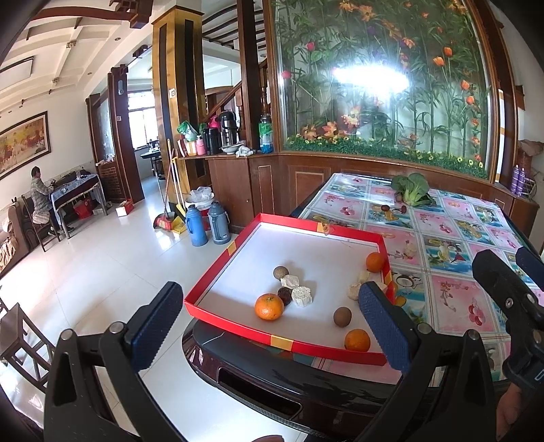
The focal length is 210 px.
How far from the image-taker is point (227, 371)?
0.197m

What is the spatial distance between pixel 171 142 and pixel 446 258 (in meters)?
2.263

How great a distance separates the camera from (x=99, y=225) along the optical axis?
2355 millimetres

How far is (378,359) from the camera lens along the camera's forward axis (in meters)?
0.171

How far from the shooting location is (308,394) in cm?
15.9

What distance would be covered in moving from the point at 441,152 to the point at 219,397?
2.032 meters

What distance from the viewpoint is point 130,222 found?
2382 millimetres

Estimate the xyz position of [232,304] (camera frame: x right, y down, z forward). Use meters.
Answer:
(-0.052, 0.110, 0.270)

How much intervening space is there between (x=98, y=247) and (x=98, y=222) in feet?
3.197

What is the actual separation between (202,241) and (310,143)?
48.40 inches

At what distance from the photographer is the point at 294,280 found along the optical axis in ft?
0.933

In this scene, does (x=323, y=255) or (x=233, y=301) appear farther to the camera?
(x=323, y=255)

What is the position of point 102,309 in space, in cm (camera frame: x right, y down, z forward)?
(-123.9, 62.8, 107.7)

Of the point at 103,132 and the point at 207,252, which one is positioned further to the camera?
the point at 103,132

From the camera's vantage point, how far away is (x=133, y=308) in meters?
1.144

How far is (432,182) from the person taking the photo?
1130mm

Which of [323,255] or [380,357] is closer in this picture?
[380,357]
